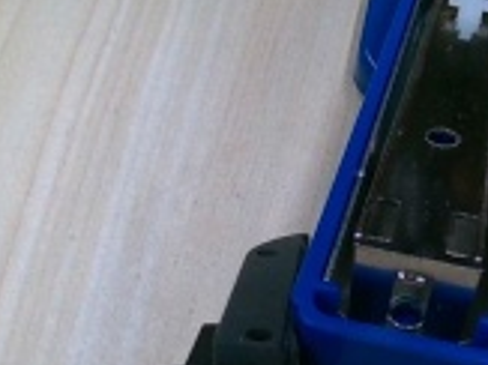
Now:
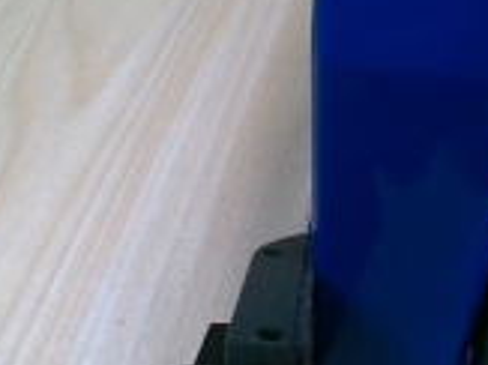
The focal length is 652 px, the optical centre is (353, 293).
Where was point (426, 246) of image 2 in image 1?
moved
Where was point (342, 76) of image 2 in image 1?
moved
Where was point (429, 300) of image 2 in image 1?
moved
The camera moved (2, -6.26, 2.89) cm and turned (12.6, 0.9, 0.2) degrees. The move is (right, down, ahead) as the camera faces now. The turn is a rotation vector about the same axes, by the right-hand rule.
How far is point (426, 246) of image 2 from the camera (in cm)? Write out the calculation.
In image 1: it moved, so can't triangulate
Depth ≈ 8.4 cm
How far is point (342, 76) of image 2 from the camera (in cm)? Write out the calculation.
In image 1: it moved, so can't triangulate
Depth ≈ 7.1 cm
